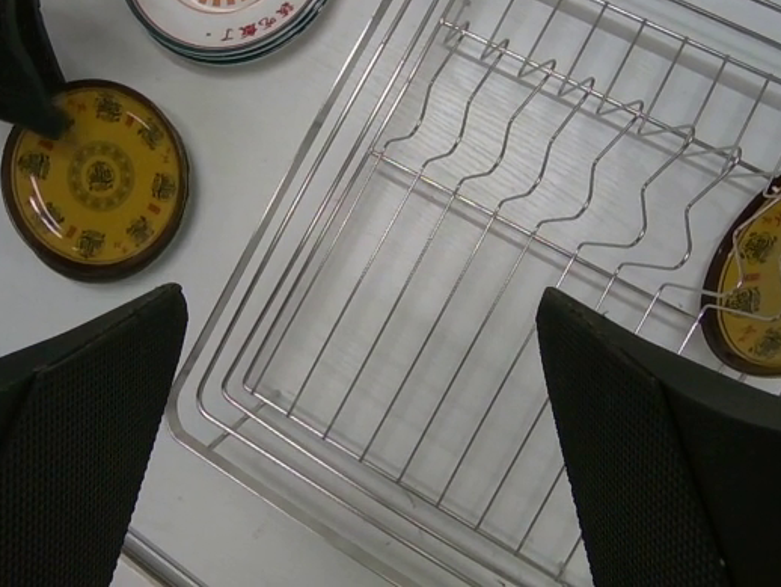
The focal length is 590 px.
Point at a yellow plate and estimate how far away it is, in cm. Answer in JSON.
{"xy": [94, 198], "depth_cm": 46.9}
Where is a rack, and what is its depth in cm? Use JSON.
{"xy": [560, 110], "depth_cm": 43.2}
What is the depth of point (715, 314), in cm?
37.4
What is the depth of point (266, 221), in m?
0.44
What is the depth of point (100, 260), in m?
0.46
